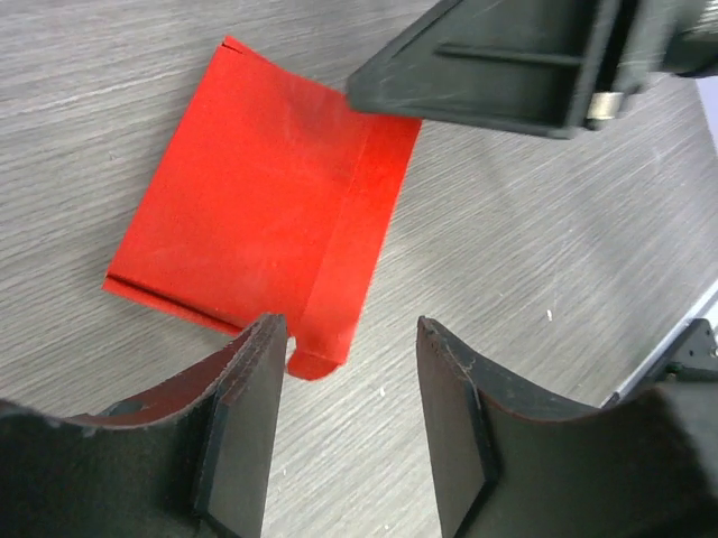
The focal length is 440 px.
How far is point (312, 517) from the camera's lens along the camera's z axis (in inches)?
9.23

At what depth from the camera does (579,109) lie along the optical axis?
0.475 feet

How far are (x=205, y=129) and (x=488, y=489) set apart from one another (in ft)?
0.59

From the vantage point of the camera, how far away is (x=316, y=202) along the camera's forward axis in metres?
0.20

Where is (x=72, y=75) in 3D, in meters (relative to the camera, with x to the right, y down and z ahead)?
(-0.129, -0.088, 0.195)

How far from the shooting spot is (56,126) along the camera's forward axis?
0.19 meters

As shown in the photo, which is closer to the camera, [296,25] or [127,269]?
[127,269]

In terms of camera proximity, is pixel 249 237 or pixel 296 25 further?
pixel 296 25

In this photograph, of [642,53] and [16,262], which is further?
[16,262]

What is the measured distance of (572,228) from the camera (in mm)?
361

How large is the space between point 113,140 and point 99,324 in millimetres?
84

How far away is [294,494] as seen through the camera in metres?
0.23

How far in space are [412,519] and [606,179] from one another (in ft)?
1.06

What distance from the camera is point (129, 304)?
200 millimetres

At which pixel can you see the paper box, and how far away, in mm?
[264, 196], 192 mm

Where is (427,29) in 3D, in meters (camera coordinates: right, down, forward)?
(0.023, -0.082, 0.148)

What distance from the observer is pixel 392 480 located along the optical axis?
26.0 centimetres

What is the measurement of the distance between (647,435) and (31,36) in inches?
10.00
